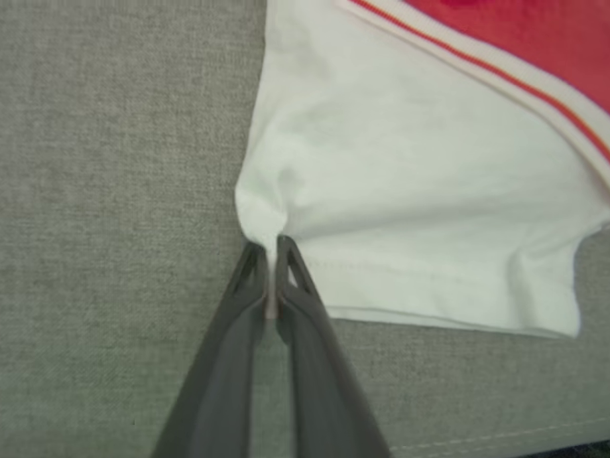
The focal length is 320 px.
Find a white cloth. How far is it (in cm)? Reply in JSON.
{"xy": [437, 201], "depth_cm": 10.4}
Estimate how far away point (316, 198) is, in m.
0.10
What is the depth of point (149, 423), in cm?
9.5
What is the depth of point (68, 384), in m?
0.09
